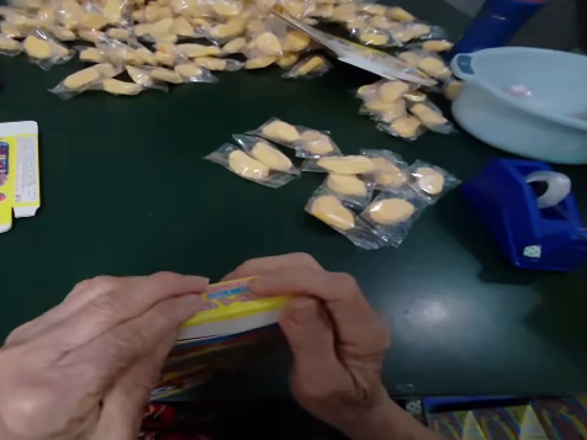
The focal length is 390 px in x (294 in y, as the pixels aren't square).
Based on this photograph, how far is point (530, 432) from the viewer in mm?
857

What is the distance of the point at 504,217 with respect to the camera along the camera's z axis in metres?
0.492

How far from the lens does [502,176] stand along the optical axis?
0.509 meters

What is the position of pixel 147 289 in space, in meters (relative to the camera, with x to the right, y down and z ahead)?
(-0.059, 0.038, 0.151)

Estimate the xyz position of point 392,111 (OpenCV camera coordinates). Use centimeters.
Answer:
(13.7, -21.6, 64.6)

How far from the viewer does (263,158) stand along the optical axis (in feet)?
1.598

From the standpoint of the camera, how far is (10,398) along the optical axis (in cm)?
10.3

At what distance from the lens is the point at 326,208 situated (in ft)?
1.460

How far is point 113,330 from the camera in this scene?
130mm

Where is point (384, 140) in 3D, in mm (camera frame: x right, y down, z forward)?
(134, -169, 688)

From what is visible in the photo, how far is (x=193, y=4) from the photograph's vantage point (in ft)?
2.382

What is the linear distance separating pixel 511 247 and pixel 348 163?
201mm

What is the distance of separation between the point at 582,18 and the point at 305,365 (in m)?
2.394

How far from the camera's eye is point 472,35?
82.9 cm
